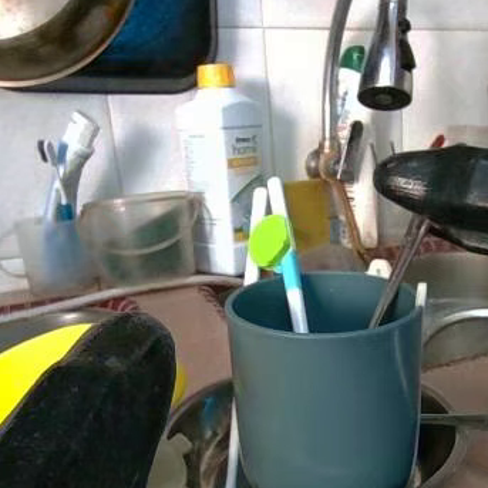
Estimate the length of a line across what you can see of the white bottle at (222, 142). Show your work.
Real size: about 22.5 cm
Endpoints: (211, 65), (241, 273)
Size in pixels = sqrt((241 - 211)^2 + (273 - 65)^2) = 210 px
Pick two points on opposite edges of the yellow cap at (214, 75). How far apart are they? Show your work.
Real size: about 3.8 cm
Endpoints: (198, 75), (234, 75)
Size in pixels = 234 - 198 = 36 px
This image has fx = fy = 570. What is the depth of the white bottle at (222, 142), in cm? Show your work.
Depth = focal length * real size / size in pixels = 570 * 22.5 / 210 = 61.1 cm
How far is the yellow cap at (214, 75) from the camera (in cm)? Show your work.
Depth = focal length * real size / size in pixels = 570 * 3.8 / 36 = 60.2 cm
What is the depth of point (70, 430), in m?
0.065
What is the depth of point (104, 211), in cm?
57.2
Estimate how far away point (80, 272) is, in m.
0.620
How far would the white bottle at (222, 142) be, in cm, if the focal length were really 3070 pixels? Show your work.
Depth = focal length * real size / size in pixels = 3070 * 22.5 / 210 = 328.9 cm
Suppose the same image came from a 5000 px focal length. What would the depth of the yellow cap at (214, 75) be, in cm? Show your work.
Depth = focal length * real size / size in pixels = 5000 * 3.8 / 36 = 527.8 cm
